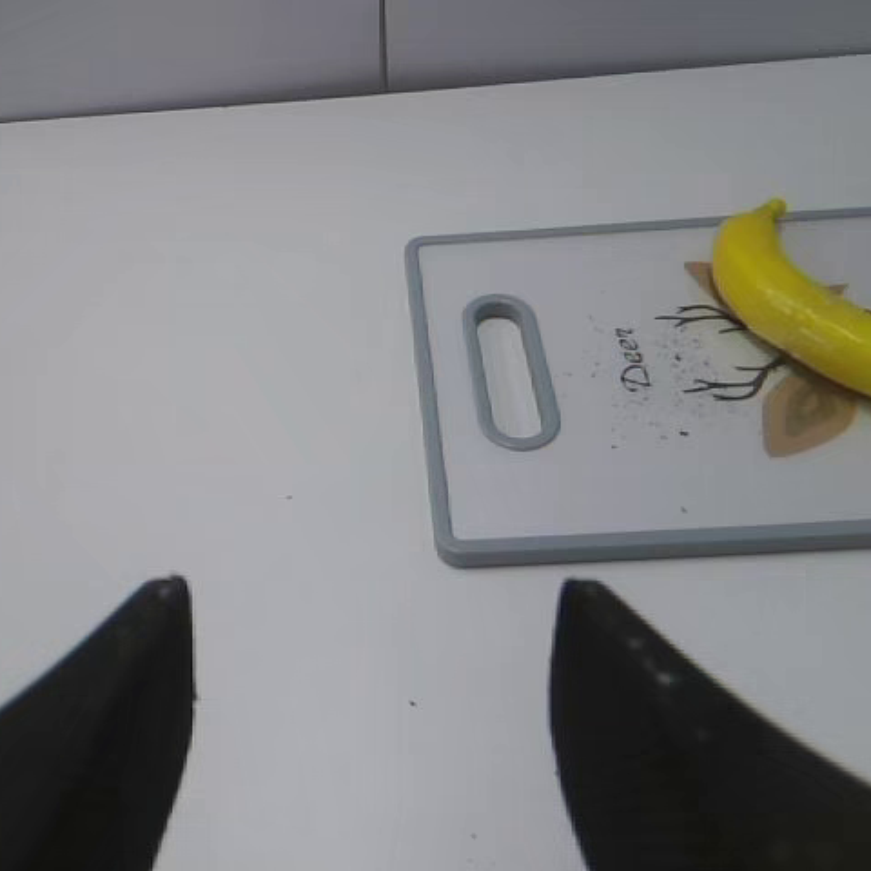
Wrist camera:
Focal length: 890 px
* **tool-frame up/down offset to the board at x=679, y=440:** down 95 millimetres
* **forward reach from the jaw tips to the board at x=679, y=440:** 304 millimetres
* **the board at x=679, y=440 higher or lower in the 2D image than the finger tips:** higher
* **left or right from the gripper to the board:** right
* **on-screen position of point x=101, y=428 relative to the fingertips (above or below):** above
